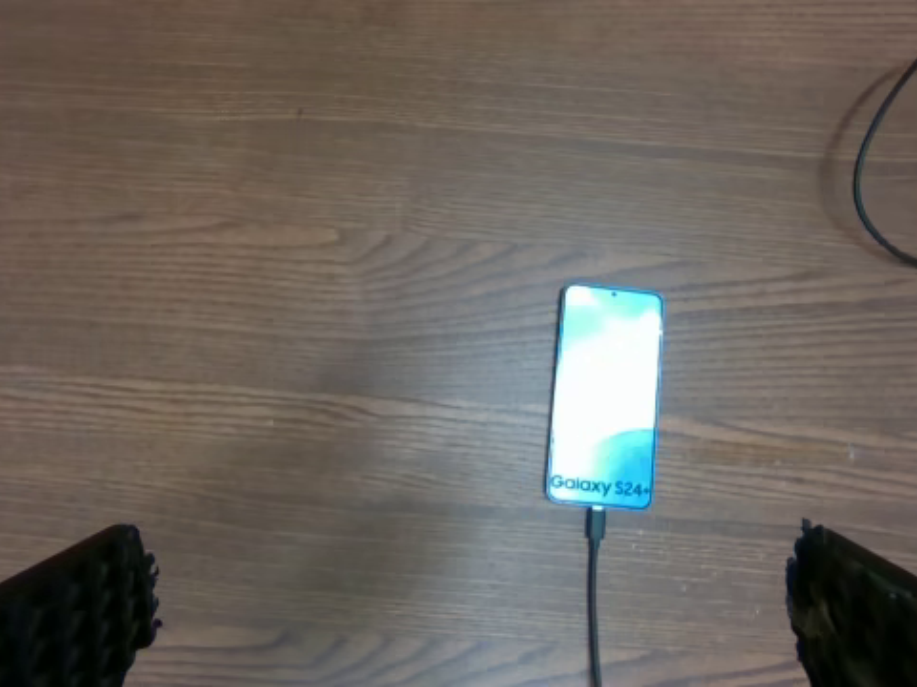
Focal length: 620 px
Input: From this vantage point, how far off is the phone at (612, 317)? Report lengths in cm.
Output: roughly 45.4 centimeters
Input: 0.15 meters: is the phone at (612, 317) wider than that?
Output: no
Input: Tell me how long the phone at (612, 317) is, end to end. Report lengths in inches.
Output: roughly 6.2 inches
